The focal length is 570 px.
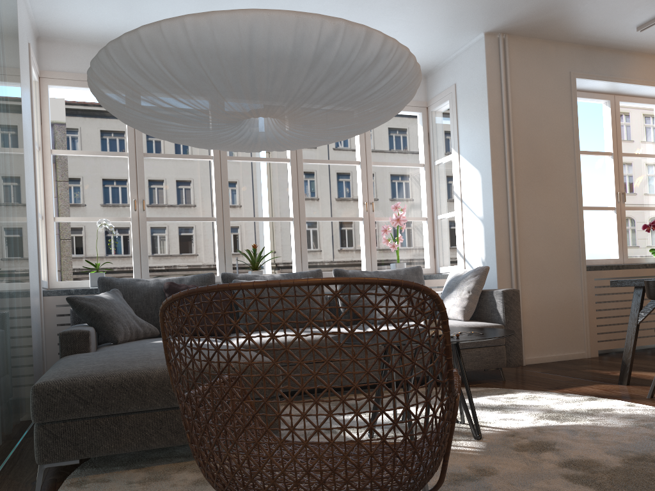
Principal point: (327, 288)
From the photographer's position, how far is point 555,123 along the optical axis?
4949 mm

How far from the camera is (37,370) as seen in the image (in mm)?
3640

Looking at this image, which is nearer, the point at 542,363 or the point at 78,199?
the point at 542,363

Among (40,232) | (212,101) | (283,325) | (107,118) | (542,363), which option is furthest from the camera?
(107,118)

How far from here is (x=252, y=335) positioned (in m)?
3.70

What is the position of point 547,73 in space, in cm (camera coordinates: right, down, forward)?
(192, -187, 494)

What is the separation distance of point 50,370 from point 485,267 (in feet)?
9.88

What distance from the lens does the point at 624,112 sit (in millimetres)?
46343

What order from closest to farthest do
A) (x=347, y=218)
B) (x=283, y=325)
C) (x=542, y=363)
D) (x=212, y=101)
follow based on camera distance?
(x=283, y=325) → (x=212, y=101) → (x=542, y=363) → (x=347, y=218)

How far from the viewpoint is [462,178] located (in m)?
5.11

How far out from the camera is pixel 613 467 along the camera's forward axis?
2.03 m

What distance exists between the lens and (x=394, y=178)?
178ft

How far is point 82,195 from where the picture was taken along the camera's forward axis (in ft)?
189

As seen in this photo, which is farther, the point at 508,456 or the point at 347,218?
the point at 347,218

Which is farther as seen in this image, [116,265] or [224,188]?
[116,265]

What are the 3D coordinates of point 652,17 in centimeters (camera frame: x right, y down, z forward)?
(263, -219, 458)

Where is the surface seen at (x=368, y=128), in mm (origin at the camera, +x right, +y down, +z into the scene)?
(206, -795, 2824)

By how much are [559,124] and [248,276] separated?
3026mm

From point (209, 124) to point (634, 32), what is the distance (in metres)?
4.22

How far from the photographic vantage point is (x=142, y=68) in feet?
6.75

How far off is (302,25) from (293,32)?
39 millimetres

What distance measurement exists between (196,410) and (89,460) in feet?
4.78

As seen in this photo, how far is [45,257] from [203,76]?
2885 mm
